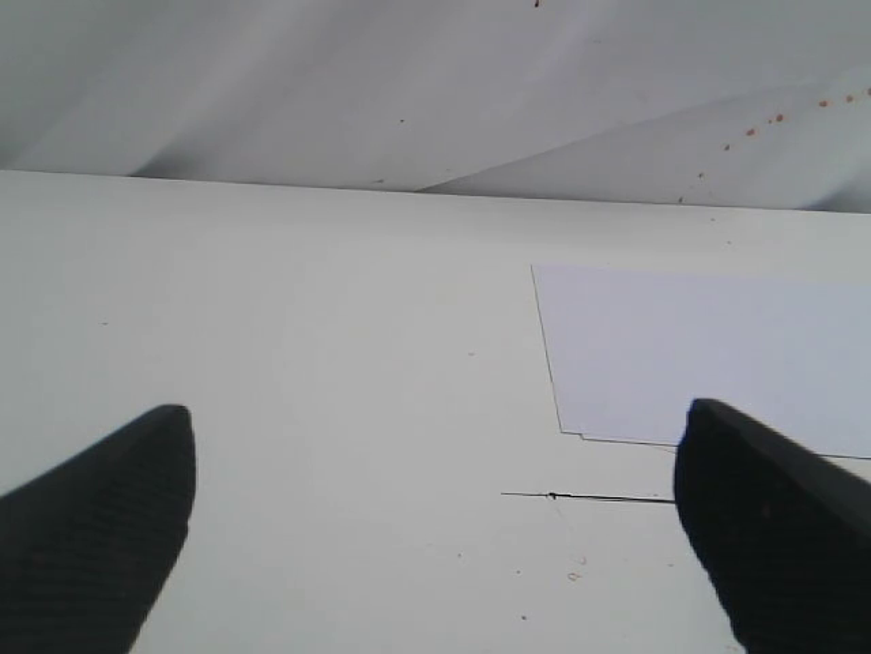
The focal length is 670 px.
Prompt: For alignment with the paper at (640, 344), would you move the gripper left or right?
Response: right

Prompt: Estimate depth: the paper.
Response: around 48.9 cm

